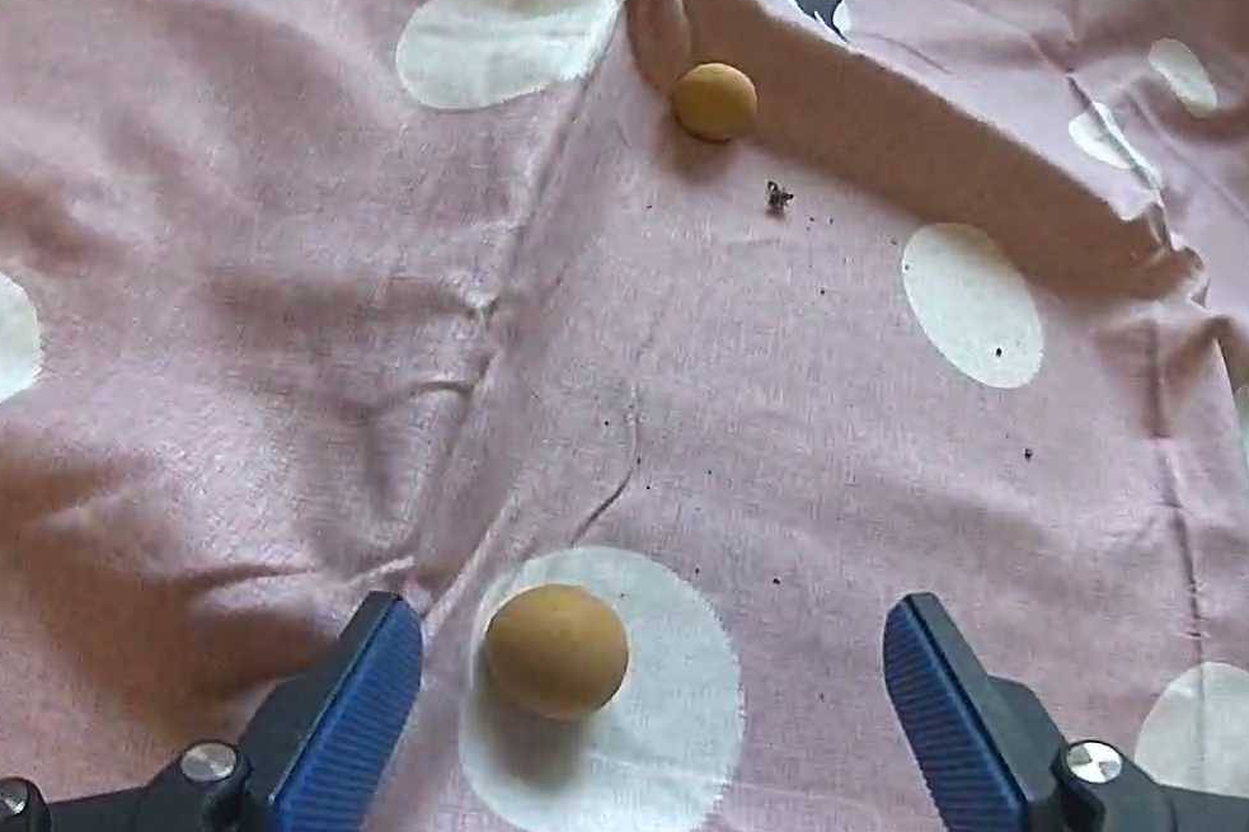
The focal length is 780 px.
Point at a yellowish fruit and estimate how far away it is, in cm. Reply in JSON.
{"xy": [552, 643], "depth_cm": 13.6}
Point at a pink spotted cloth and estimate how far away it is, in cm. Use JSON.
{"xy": [220, 230], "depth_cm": 16.3}
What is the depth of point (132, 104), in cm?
16.7
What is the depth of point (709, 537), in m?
0.182
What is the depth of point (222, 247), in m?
0.161
